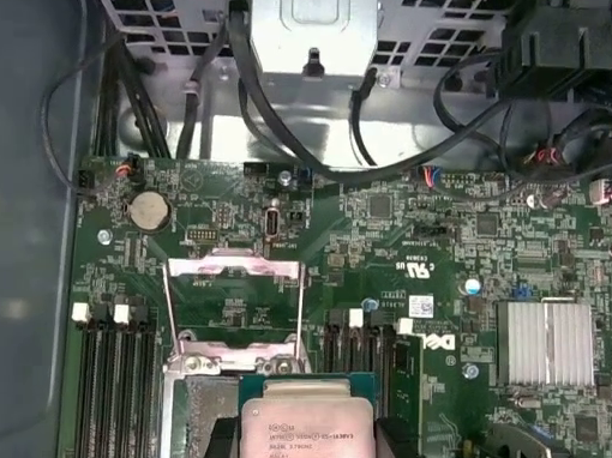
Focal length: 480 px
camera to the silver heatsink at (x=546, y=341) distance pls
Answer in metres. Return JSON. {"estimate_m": 0.240}
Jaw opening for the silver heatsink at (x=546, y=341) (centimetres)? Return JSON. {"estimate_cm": 4.7}
